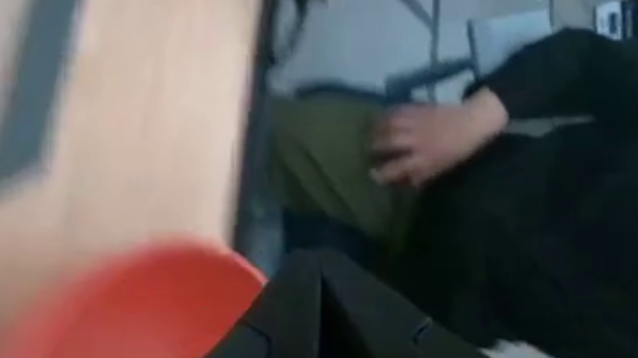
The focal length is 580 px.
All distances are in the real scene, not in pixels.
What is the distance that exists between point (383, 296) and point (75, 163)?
22.1cm

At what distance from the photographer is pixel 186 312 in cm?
27.3

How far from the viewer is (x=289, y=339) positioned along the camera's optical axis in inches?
2.76

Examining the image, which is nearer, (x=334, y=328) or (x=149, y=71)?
(x=334, y=328)

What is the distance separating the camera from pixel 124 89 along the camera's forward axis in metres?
0.290

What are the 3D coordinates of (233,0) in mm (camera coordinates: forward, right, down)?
(360, -55, -113)

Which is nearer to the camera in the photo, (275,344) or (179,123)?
(275,344)

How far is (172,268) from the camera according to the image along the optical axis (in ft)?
0.801

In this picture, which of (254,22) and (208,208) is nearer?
(208,208)

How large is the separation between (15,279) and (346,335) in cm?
21.1

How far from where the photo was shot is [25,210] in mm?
243

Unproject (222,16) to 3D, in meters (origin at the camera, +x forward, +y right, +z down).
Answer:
(0.352, -0.060, -0.101)

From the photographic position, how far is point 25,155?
0.245 m

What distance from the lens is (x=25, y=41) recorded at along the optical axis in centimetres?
24.8

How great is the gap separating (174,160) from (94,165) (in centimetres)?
5.1

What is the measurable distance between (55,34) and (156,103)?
0.064 metres

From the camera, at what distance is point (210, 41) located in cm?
34.2
